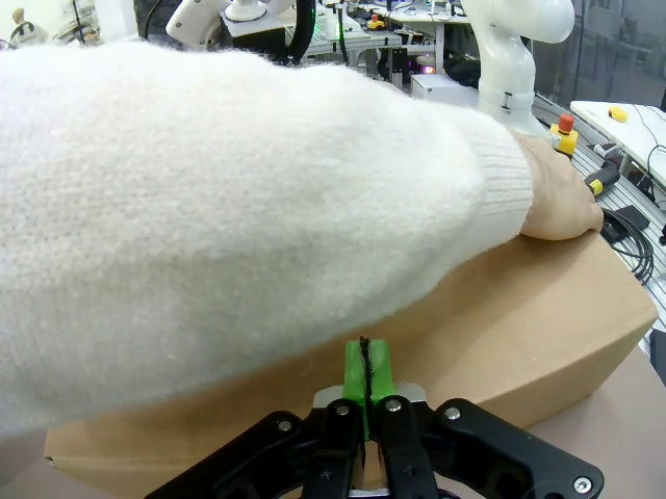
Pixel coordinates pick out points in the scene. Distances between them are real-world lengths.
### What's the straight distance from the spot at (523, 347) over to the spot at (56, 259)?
19cm

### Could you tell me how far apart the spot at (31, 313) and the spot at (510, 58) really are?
73cm

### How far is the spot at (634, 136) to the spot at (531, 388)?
95cm

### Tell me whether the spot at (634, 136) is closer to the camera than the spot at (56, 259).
no

